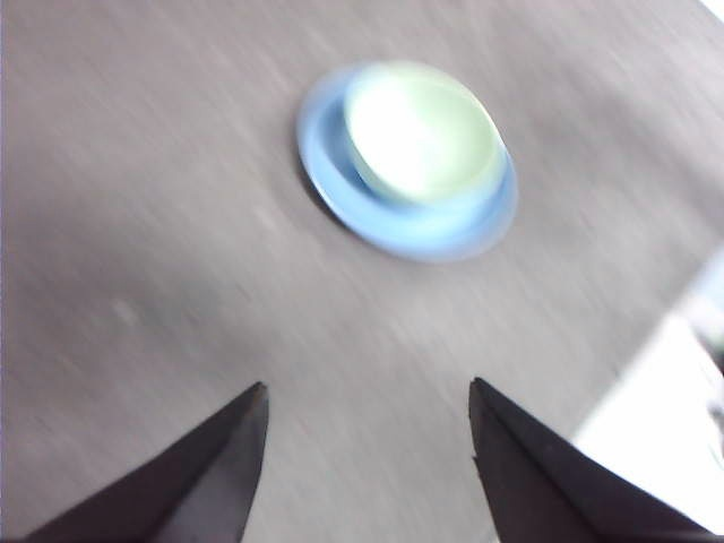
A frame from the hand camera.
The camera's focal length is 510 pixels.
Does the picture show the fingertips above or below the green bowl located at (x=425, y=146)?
In the picture, the fingertips are below the green bowl located at (x=425, y=146).

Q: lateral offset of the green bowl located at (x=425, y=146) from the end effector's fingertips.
Estimate: 0.053 m to the right.

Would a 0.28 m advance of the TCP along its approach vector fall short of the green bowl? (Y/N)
Y.

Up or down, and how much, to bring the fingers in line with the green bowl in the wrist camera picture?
You need 0.011 m up.

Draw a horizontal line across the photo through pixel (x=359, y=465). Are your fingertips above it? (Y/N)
Y.

